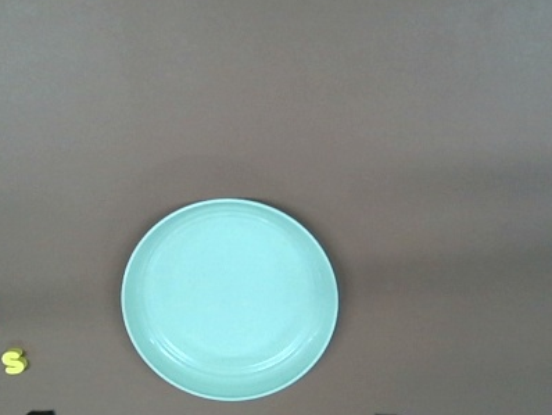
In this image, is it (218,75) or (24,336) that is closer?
(218,75)

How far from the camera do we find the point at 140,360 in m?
0.53

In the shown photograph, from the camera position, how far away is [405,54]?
0.47 metres

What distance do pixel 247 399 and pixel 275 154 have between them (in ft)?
0.77

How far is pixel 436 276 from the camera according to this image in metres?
0.51

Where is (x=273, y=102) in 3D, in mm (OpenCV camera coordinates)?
(-2, -92, 476)

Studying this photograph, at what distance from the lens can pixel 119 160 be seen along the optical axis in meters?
0.48

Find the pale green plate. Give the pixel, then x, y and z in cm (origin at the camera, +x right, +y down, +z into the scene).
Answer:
[229, 299], at (-4.5, 8.8, 51.2)

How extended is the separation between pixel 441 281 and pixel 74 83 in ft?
1.25

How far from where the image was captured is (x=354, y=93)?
47.6 cm

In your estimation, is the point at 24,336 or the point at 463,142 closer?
the point at 463,142

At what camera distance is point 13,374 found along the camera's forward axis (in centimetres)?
52.8

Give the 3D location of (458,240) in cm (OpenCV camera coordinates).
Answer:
(17.0, 3.1, 50.7)

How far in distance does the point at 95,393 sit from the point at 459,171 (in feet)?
1.37

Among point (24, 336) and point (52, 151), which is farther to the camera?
point (24, 336)

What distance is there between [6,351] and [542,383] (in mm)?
541

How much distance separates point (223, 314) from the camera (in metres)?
0.52

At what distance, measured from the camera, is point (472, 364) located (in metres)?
0.54
